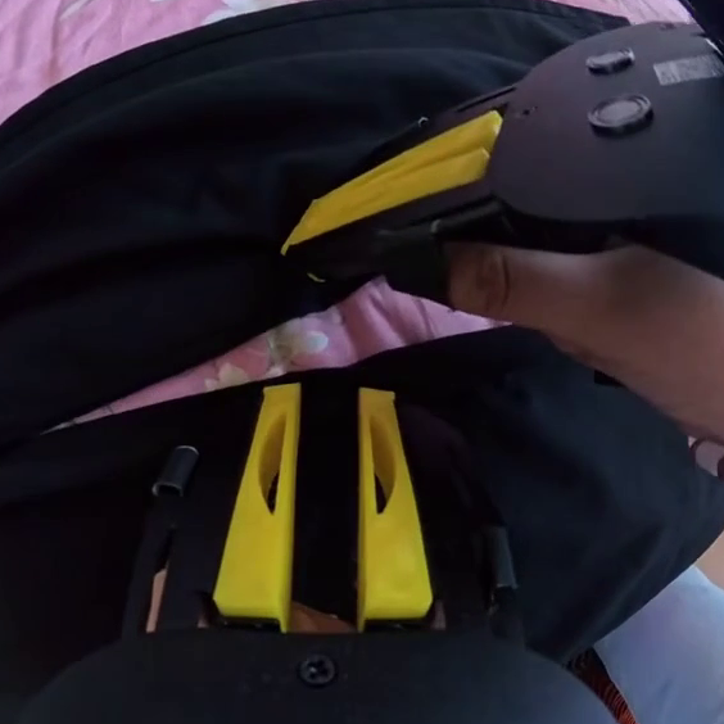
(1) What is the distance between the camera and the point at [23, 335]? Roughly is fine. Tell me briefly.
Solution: The z-distance from the camera to the point at [23, 335] is 5in.
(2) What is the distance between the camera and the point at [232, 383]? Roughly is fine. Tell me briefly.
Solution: The z-distance from the camera to the point at [232, 383] is 7in.
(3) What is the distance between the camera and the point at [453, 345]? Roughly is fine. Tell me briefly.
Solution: The z-distance from the camera to the point at [453, 345] is 8in.
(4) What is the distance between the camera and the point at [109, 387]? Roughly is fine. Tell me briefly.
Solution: The z-distance from the camera to the point at [109, 387] is 6in.
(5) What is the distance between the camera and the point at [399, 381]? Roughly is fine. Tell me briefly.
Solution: The z-distance from the camera to the point at [399, 381] is 7in.
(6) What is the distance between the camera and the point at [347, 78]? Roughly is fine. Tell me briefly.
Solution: The z-distance from the camera to the point at [347, 78] is 7in.
